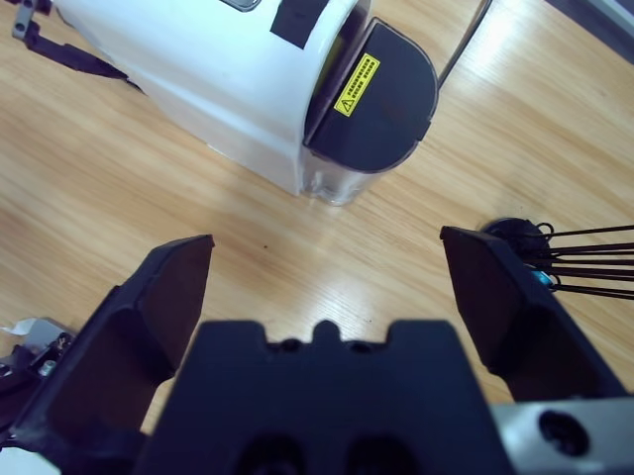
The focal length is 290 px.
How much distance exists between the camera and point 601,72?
405mm

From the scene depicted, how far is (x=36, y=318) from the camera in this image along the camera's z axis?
0.335 m

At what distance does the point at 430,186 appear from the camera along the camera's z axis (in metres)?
0.382

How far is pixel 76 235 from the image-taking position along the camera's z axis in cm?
34.2

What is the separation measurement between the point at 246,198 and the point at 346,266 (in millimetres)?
150

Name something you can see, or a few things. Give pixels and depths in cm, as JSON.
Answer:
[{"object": "machine", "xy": [199, 69], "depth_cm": 18.1}]

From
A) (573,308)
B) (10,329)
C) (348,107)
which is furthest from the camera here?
(573,308)

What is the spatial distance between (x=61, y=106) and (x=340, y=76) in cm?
35.9

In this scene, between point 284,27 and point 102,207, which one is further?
point 102,207

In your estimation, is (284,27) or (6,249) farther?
(6,249)

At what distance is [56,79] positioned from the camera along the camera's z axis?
1.125 ft

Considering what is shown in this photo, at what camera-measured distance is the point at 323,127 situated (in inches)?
7.91

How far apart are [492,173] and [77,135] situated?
520mm

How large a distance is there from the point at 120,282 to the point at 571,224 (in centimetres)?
58.4

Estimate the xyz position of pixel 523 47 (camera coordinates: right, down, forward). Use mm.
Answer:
(272, -280, 395)

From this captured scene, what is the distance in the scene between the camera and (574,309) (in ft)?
1.302

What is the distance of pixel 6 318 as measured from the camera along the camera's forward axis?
1.093ft

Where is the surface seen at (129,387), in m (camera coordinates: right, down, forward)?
(-0.049, 0.034, 0.073)
